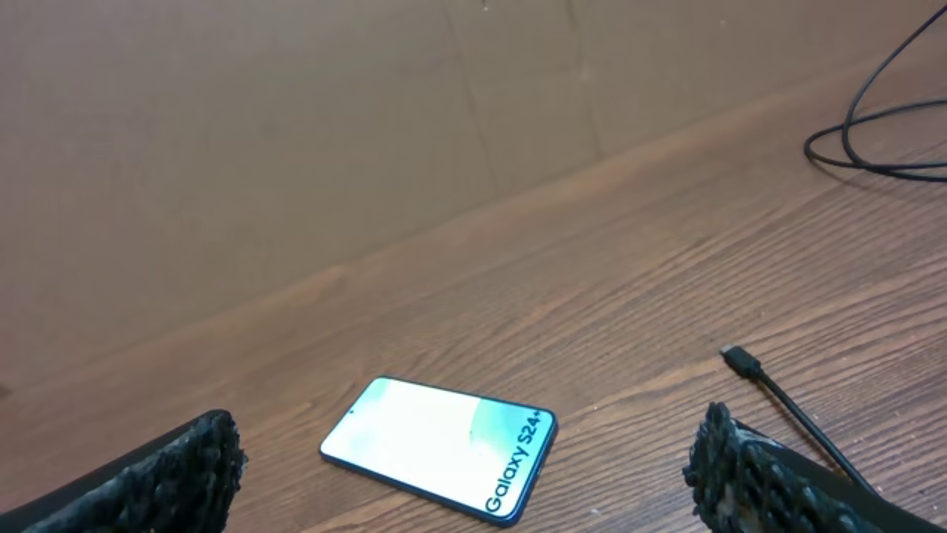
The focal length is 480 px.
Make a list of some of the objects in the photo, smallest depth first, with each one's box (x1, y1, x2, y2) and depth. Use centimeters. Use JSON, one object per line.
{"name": "smartphone", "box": [320, 376, 558, 527], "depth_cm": 28.7}
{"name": "black cable", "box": [721, 345, 877, 496], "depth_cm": 29.1}
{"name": "black cable", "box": [803, 4, 947, 182], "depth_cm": 41.5}

